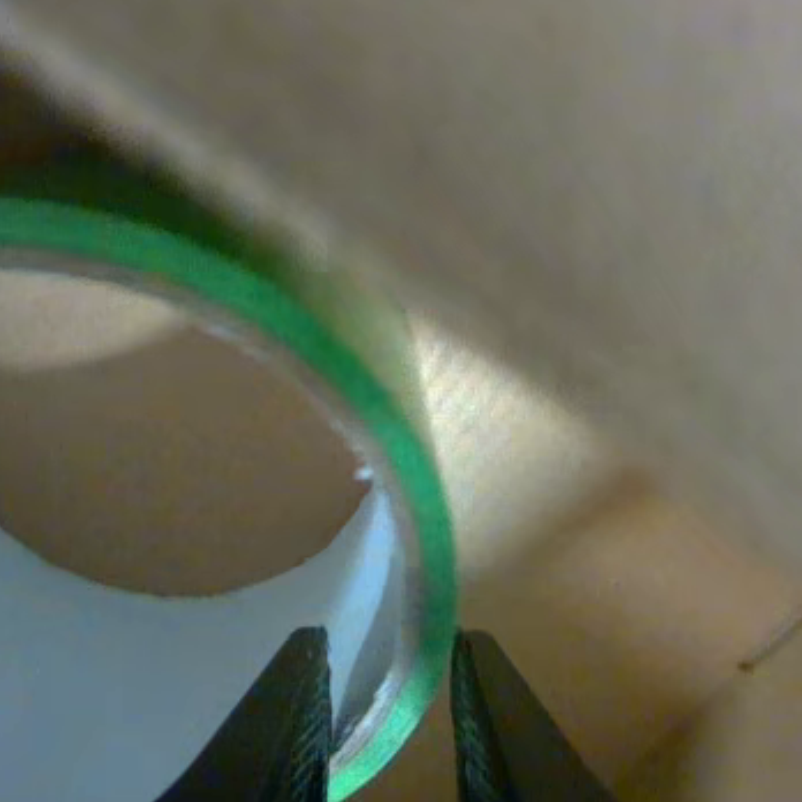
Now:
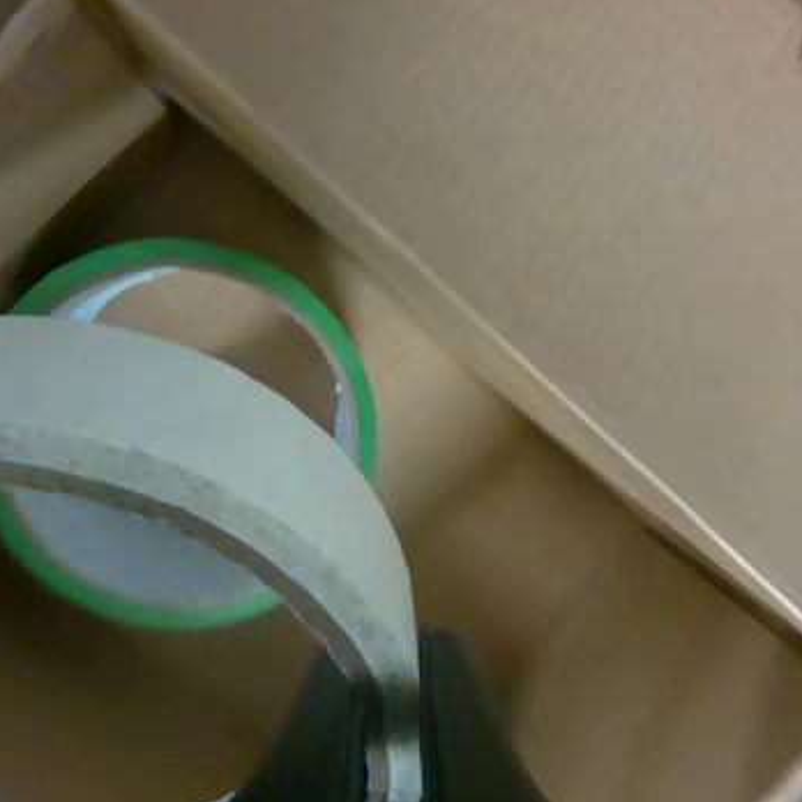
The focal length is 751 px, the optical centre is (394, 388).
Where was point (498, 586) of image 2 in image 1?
[657, 631]
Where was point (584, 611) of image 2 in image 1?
[790, 655]
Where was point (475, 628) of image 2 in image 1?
[622, 685]
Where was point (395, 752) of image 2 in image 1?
moved
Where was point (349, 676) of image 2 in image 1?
on the gripper
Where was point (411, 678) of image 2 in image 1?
on the gripper
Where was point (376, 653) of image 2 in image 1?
moved
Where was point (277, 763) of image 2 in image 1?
on the gripper
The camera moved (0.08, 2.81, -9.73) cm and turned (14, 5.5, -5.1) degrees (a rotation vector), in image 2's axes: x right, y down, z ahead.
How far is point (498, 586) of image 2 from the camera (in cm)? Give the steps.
Match in image 1: (657, 631)
Lens distortion: small
With the camera's turn undone = (657, 631) rotated by (-14, -5.5, 5.1) degrees = (572, 867)
Shift in y = 867 - 586 = 281 px
Pixels from centre = 867 - 388 = 479 px
Depth = (focal length * move down - pixels from centre * move ahead) / shift = (751 * 2.81 - 479 * (-9.73)) / 281 = (2110.31 - (-4660.67)) / 281 = 6770.98 / 281 = 24.1 cm
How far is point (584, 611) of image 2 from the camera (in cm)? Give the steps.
Match in image 1: (790, 655)
Lens distortion: small
With the camera's turn undone = (790, 655) rotated by (-14, -5.5, 5.1) degrees = (712, 903)
Shift in y = 903 - 611 = 292 px
Pixels from centre = 903 - 388 = 515 px
Depth = (focal length * move down - pixels from centre * move ahead) / shift = (751 * 2.81 - 515 * (-9.73)) / 292 = (2110.31 - (-5010.95)) / 292 = 7121.26 / 292 = 24.4 cm
